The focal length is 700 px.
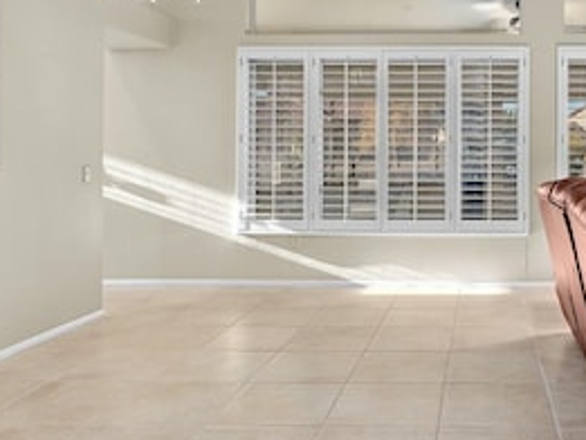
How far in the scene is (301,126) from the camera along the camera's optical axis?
594 cm

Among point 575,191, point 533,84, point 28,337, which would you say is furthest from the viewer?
point 533,84

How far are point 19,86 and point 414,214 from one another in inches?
117

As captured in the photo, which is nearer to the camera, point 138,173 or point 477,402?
point 477,402

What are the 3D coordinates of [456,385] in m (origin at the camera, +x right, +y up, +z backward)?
(0.82, -0.82, -3.49)

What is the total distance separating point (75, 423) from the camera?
3369 mm

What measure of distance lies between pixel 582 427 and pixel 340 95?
12.0 ft

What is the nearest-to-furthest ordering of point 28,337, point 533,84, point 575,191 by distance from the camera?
point 575,191 → point 28,337 → point 533,84

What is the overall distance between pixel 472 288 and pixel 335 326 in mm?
1520

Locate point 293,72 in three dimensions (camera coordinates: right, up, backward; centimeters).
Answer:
(1, 123, -592)

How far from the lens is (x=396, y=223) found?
582cm

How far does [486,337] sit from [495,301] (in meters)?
1.02

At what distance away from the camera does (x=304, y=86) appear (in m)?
5.91

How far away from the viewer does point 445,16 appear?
5.70 m

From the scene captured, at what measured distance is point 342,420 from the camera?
3157 mm

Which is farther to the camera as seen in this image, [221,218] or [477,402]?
[221,218]

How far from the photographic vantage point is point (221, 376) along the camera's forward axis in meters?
3.89

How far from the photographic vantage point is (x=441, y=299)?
5394 mm

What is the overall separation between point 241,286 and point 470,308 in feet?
6.66

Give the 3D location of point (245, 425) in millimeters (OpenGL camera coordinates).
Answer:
(-168, -853, -3194)

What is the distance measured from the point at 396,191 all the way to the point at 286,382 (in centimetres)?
248

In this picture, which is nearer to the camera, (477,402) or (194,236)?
(477,402)

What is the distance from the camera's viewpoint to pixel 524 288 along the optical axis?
5.59m
